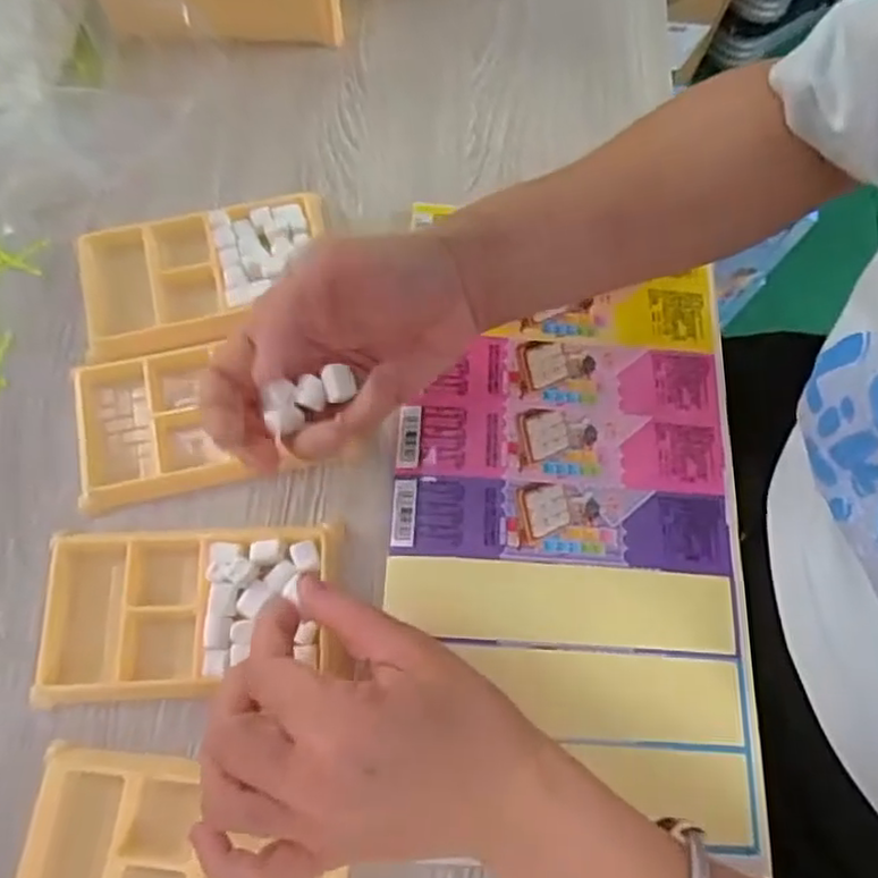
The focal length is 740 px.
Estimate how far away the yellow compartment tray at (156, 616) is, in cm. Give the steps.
Edges: (46, 583), (340, 571)
Actual size ≈ 13.7 cm
Apparent size = √((340 - 46)² + (583 - 571)²) = 294 px
Distance = focal length · actual size / apparent size = 740 · 13.7 / 294 = 34.5 cm
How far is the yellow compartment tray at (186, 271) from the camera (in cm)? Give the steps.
Edges: (80, 277), (323, 230)
Actual size ≈ 13.3 cm
Apparent size = √((323 - 80)² + (277 - 230)²) = 248 px
Distance = focal length · actual size / apparent size = 740 · 13.3 / 248 = 39.7 cm
